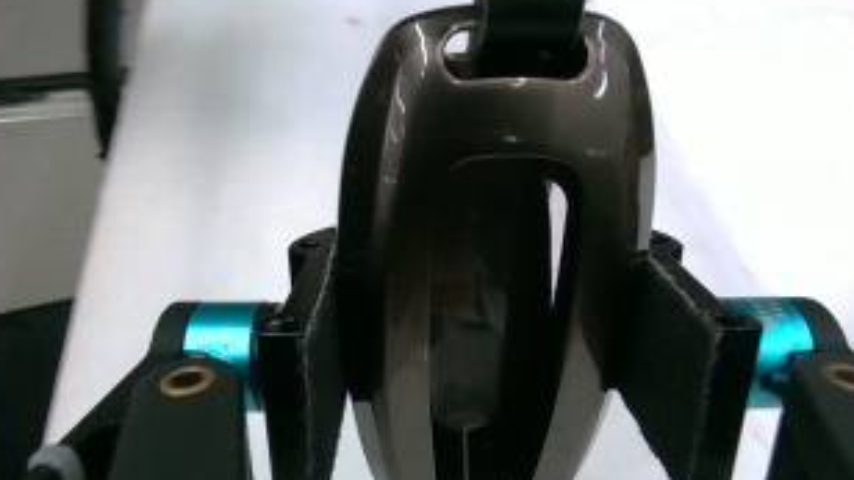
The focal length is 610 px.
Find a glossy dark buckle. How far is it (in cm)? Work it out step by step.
Pixel: (478, 323)
Endpoints: (336, 267), (629, 281)
Span in the image = sqrt((629 - 336)**2 + (281 - 267)**2) = 293 px
True span ~ 4.2 cm
Distance from the camera = focal length * true span / span in the image = 610 * 4.2 / 293 = 8.7 cm
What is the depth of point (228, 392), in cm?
6.4
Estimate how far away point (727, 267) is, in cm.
26.5
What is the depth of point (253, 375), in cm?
7.5
